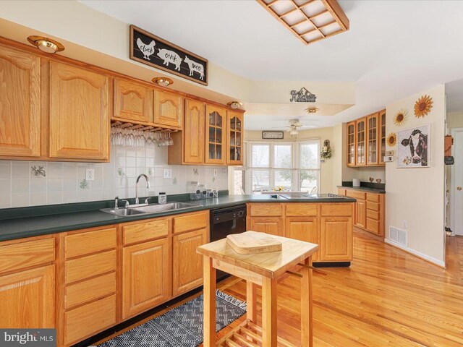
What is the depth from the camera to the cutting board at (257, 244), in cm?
135.9
